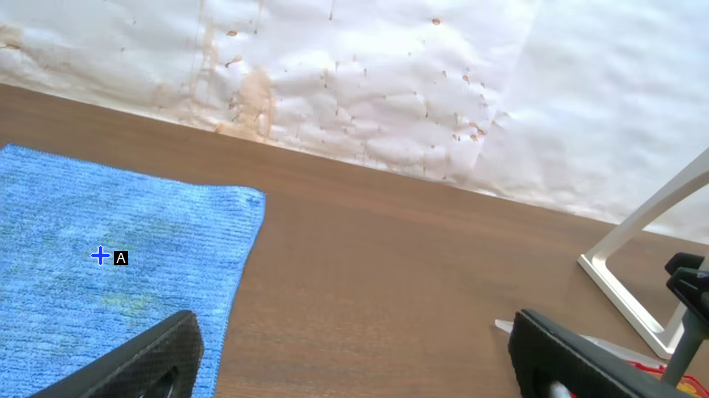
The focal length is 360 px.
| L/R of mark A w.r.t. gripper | Left |
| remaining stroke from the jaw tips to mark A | 17 cm |
